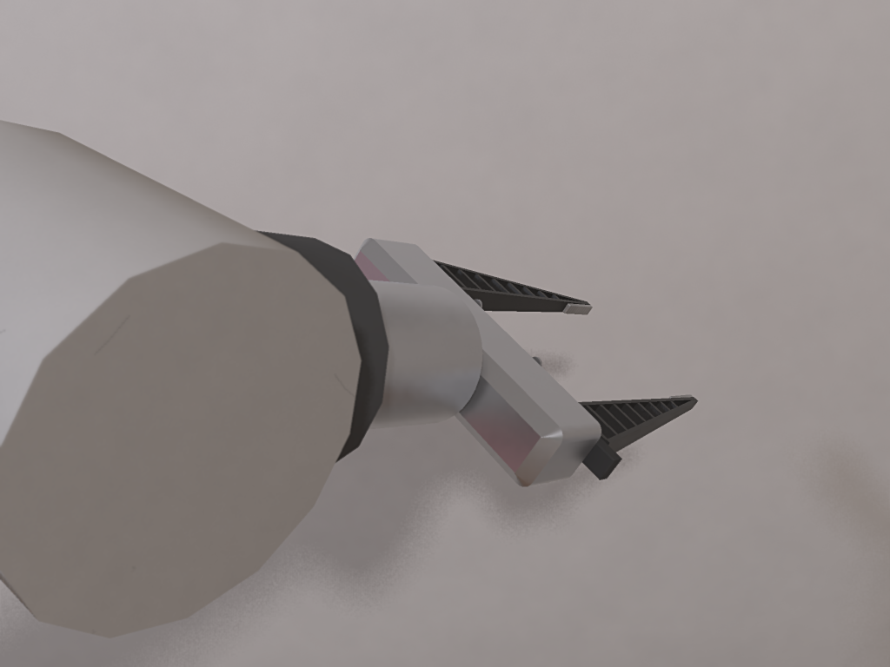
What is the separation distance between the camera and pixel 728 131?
576 millimetres

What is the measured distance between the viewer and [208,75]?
53.6 centimetres

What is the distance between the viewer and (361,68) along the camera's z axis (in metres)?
0.540

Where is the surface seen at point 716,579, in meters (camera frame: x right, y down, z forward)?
(0.223, 0.202, 0.782)

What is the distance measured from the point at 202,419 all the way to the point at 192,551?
0.033 metres

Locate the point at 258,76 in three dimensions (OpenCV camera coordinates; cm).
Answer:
(-10.5, -14.5, 53.8)

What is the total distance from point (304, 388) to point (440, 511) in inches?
20.52

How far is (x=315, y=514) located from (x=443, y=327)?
1.475 ft

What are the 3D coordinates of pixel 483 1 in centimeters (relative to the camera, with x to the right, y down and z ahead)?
(2.1, -18.3, 52.5)

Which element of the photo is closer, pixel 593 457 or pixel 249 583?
pixel 593 457

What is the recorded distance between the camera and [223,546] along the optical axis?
8.43 inches

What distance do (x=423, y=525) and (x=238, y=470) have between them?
532 mm

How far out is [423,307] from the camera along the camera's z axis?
294 millimetres

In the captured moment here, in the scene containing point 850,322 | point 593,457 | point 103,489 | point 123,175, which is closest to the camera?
point 103,489

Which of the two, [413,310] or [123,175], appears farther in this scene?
[413,310]

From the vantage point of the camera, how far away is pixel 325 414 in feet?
0.733

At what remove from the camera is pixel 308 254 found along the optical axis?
253mm

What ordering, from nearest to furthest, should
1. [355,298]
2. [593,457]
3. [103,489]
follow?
[103,489], [355,298], [593,457]

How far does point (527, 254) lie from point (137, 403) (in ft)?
1.472

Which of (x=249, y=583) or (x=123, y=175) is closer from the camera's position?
(x=123, y=175)

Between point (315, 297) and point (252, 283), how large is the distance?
0.062ft

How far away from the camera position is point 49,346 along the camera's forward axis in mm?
162

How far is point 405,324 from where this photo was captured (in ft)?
0.927
